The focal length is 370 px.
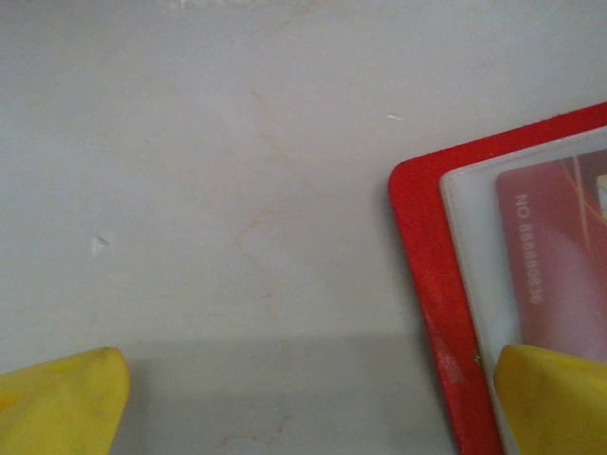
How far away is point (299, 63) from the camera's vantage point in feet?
0.324

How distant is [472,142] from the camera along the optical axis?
0.097 metres

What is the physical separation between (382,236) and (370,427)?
5.5 centimetres

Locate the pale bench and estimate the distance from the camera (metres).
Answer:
(236, 189), 0.102 metres

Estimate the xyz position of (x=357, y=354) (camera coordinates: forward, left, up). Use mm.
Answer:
(104, -15, -35)

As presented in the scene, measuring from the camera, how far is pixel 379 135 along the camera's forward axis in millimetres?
99

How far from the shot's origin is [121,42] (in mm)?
101

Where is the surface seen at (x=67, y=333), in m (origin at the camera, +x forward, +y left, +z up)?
(0.107, 0.069, -0.031)

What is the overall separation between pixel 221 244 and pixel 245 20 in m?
0.060

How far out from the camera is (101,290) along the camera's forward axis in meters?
0.106

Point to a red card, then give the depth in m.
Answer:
(561, 257), 0.095 m

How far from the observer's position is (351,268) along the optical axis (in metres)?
0.102

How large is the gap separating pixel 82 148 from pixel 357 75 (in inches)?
3.08

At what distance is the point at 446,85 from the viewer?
97 mm

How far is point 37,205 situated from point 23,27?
4.9cm

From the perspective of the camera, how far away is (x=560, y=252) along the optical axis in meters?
0.095
